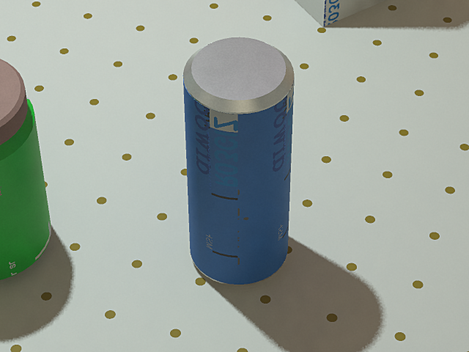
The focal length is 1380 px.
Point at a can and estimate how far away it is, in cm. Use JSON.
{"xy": [238, 158], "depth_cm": 66.1}
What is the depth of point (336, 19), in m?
0.89
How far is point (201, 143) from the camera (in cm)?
66.4
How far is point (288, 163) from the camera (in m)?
0.69
